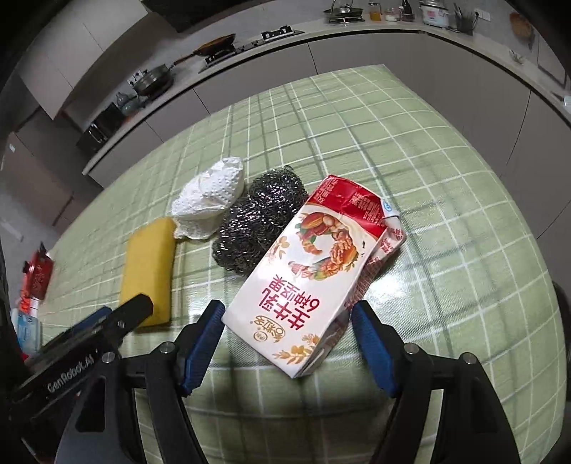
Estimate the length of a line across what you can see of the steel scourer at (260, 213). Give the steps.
True span ≈ 7.6 cm
Edges: (220, 266), (293, 170)
Span in the image = sqrt((293 - 220)^2 + (266 - 170)^2) = 121 px
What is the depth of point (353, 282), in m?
0.099
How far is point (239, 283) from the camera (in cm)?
15.2
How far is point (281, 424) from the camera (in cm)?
9.9
